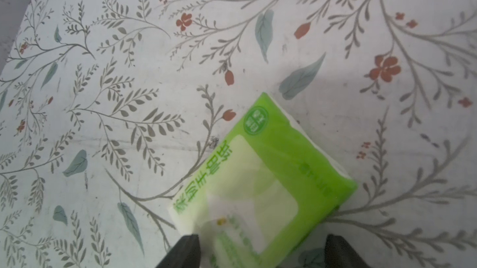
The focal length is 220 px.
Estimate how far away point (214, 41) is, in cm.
15.3
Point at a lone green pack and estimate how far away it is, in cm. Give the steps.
Location: (266, 177)
Edge pixels: (202, 255), (310, 140)
Span in pixels = sqrt((310 - 202)**2 + (255 - 140)**2) = 158 px
Physical span ~ 6.3 cm
Distance from the camera = focal length * physical span / span in pixels = 220 * 6.3 / 158 = 8.8 cm
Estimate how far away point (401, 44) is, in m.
0.106
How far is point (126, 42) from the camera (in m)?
0.193
